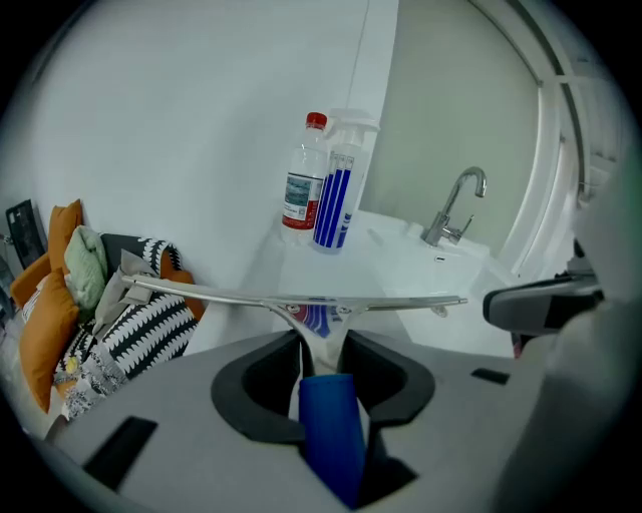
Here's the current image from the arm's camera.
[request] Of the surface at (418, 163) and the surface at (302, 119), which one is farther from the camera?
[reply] In terms of distance to the camera, between the surface at (302, 119) and the surface at (418, 163) the larger belongs to the surface at (418, 163).
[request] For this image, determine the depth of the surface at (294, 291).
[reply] The distance from the camera to the surface at (294, 291) is 7.7 in.
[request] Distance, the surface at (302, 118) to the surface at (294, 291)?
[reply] The vector from the surface at (302, 118) to the surface at (294, 291) has a length of 15.9 in.
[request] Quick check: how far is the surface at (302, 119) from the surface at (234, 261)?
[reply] The estimated distance from the surface at (234, 261) to the surface at (302, 119) is 19.1 in.
